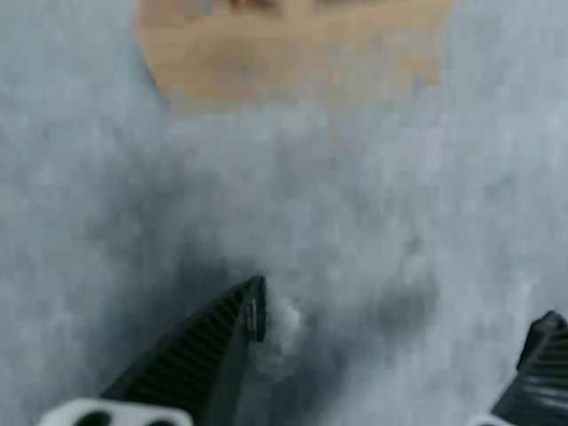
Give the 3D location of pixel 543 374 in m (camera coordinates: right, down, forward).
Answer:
(0.054, 0.035, 0.086)

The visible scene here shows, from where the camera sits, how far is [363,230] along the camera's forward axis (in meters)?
0.168

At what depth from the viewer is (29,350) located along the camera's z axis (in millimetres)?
159

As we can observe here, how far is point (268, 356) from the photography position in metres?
0.150

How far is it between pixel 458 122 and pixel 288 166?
0.271 ft

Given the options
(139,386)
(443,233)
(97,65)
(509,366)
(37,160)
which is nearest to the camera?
(139,386)

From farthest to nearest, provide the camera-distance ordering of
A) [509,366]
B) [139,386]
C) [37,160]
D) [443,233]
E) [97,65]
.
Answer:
[97,65]
[37,160]
[443,233]
[509,366]
[139,386]

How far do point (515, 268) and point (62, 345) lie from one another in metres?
0.180

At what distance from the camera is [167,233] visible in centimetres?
17.6

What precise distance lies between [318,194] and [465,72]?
0.101 m

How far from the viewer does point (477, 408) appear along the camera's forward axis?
0.136 metres

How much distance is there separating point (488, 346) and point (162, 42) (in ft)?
0.613

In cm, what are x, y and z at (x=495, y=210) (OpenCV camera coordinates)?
(8.4, -0.1, 16.7)

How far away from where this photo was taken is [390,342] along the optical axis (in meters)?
0.148

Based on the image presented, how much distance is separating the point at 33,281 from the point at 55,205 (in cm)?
3.7

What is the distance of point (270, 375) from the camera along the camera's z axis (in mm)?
147

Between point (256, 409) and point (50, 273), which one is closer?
point (256, 409)

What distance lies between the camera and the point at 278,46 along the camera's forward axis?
0.198m

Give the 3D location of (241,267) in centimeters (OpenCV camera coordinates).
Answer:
(-2.2, 2.2, 16.6)

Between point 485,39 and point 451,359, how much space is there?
16.5cm

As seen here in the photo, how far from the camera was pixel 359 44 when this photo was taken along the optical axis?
20.5cm

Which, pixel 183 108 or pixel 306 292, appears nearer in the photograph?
pixel 306 292
